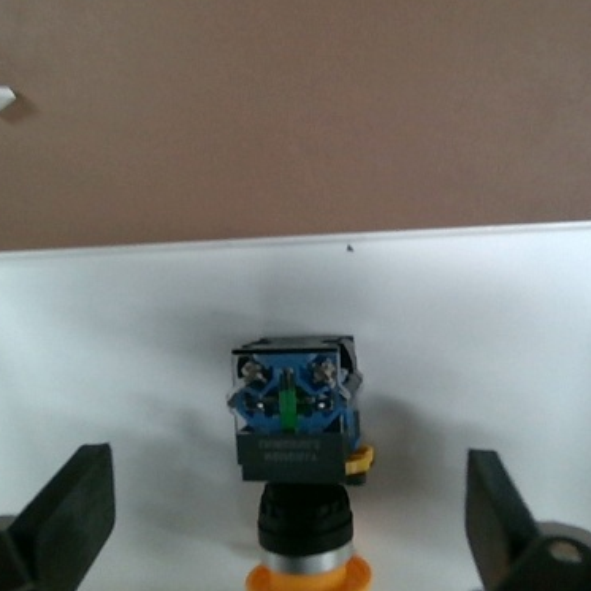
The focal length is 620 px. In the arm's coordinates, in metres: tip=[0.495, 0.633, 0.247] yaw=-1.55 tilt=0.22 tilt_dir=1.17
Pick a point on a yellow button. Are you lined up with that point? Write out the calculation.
Yellow button: pixel (298, 468)
Spot straight below the gripper: (319, 423)
Offset right in the image ~ -0.006 m
Offset up in the image ~ -0.013 m
Image right, in the arm's axes = (cos(yaw), sin(yaw)) = (cos(-1.55), sin(-1.55)) = (0.021, -1.000)
Image up, in the arm's axes = (-sin(yaw), cos(yaw)) = (1.000, 0.021)
Move = offset right * image right + offset up * image up = -0.006 * (0.021, -1.000) + (-0.013) * (1.000, 0.021) = (-0.013, 0.006) m
Goal = tip + move = (0.495, 0.633) + (-0.013, 0.006) = (0.482, 0.639) m
Length of the move = sqrt((-0.013)**2 + 0.006**2) = 0.014 m
Lined up (within 0.02 m)? 0.014 < 0.02, so yes
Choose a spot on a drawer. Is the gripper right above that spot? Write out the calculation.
Drawer: pixel (537, 331)
Spot straight below the gripper: (319, 423)
Offset right in the image ~ 0.070 m
Offset up in the image ~ 0.028 m
Image right, in the arm's axes = (cos(yaw), sin(yaw)) = (cos(-1.55), sin(-1.55)) = (0.021, -1.000)
Image up, in the arm's axes = (-sin(yaw), cos(yaw)) = (1.000, 0.021)
Move = offset right * image right + offset up * image up = 0.070 * (0.021, -1.000) + 0.028 * (1.000, 0.021) = (0.029, -0.069) m
Goal = tip + move = (0.495, 0.633) + (0.029, -0.069) = (0.524, 0.564) m
Length of the move = sqrt(0.029**2 + (-0.069)**2) = 0.075 m
Lined up (within 0.02 m)? 0.075 >= 0.02, so no
